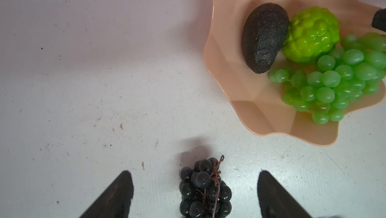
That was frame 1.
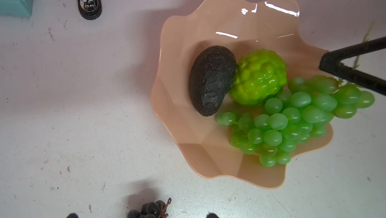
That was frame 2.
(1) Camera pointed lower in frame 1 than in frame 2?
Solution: yes
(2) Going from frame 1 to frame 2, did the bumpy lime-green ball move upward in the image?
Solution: no
